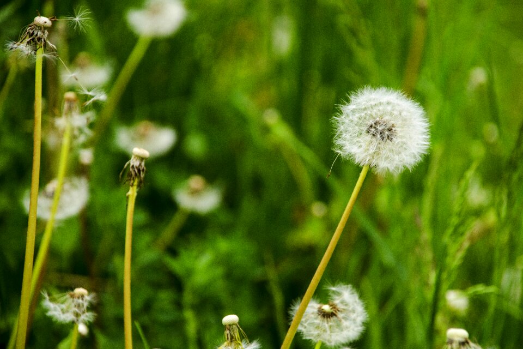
Q: Which object has the greater depth, the dandelion seed near (382,130) or the spot at (515,181)?
A: The spot at (515,181).
Q: Which of these is closer to the viewer: the spot at (513,253) or the spot at (376,115)?
A: The spot at (376,115).
Q: Could you tell me how far apart the spot at (515,181) and the spot at (376,115) really are?
A: 148 millimetres.
Q: Distance of the spot at (512,234) from camera < 1000 millimetres?
A: Yes.
Q: need distance the dandelion seed near (382,130) to the spot at (512,234)
A: 172 millimetres.
